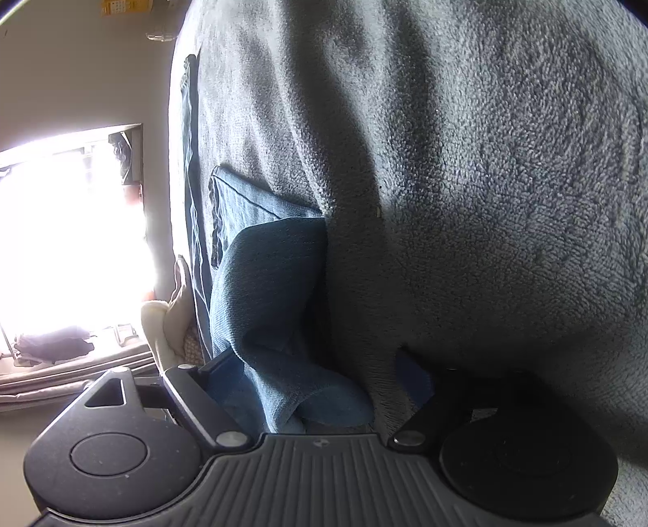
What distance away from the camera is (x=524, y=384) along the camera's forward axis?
0.071 metres

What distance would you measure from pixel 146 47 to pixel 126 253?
1622 mm

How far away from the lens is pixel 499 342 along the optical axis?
0.084 metres

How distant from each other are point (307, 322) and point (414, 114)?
112 millimetres

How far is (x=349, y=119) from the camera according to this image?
0.120 metres

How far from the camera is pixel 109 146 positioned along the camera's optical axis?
173.6 centimetres

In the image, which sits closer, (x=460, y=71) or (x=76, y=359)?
(x=460, y=71)

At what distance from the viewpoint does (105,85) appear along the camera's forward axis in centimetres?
115.6

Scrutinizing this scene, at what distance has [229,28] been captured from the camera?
223 mm

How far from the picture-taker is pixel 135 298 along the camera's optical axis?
2001mm

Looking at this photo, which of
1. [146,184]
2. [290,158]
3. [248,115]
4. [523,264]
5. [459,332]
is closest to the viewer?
[523,264]

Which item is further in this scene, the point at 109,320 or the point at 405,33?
the point at 109,320

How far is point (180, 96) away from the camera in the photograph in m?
0.552

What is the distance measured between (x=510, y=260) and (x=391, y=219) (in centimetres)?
5.0

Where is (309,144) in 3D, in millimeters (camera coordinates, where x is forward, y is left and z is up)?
(141, 7, 58)

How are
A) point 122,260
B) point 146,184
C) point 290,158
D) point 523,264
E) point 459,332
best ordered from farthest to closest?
point 122,260, point 146,184, point 290,158, point 459,332, point 523,264

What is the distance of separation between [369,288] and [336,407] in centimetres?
5.7

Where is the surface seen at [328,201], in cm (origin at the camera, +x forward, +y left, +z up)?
(14.0, -0.2, 2.9)

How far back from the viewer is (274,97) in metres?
0.168

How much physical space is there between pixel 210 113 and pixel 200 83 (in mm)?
114

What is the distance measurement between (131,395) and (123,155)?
6.928ft

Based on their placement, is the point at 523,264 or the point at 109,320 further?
the point at 109,320

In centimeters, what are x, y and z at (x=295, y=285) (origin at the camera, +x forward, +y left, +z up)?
(12.9, 1.2, -0.9)
